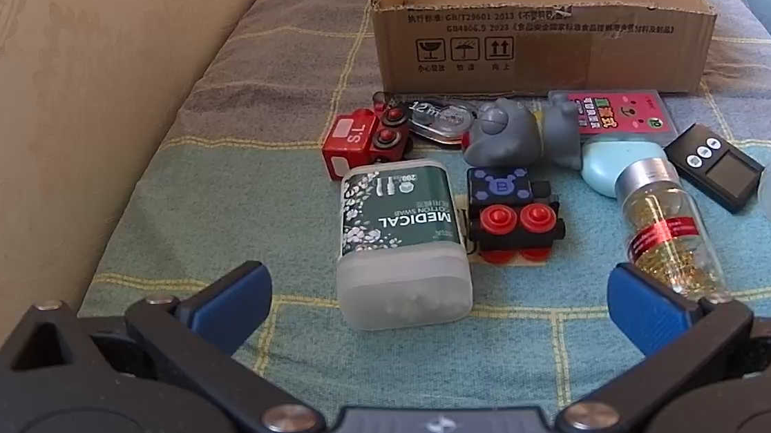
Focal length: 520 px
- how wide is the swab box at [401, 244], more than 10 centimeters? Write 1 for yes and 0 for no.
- 0
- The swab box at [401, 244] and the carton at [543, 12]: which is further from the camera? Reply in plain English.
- Probably the carton.
